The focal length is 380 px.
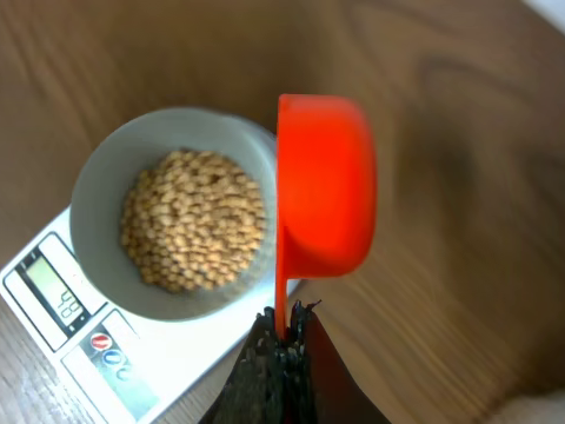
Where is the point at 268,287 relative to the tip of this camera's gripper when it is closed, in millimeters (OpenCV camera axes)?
(-7, 15, 155)

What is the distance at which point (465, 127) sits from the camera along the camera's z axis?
0.30m

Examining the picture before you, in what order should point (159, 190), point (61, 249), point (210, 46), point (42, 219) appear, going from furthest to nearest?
point (210, 46), point (42, 219), point (61, 249), point (159, 190)

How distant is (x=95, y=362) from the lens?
0.846ft

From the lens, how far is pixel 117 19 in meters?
0.32

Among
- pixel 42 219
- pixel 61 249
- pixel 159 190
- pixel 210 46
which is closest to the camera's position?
pixel 159 190

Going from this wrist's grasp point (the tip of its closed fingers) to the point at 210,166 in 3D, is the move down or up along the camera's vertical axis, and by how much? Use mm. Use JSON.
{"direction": "up", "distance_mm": 63}

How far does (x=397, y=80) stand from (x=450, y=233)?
0.13 metres

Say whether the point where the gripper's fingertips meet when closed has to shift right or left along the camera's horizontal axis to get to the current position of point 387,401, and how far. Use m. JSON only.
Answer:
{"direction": "right", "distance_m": 0.076}

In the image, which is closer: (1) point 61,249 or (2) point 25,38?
(1) point 61,249

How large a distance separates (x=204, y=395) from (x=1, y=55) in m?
0.32

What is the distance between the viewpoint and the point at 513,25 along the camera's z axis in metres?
0.31

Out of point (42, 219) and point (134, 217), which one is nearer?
point (134, 217)

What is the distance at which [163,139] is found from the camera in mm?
236

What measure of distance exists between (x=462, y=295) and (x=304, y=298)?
115mm

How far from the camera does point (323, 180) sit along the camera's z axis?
0.10 m

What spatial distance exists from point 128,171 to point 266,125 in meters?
0.11

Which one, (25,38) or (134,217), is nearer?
(134,217)

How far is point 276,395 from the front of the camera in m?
0.07

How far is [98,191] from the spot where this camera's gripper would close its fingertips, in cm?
17.4

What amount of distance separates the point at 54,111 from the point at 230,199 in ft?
0.60

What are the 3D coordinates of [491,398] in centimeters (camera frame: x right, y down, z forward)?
(14.6, 13.0, 26.8)

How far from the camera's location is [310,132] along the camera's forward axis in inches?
4.28

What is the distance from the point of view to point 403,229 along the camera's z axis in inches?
11.34

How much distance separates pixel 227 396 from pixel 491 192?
285 millimetres

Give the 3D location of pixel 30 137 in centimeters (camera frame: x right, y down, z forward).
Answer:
(-20.5, -6.1, 30.3)

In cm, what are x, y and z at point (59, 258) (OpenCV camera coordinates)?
(-15.8, 3.3, 26.7)
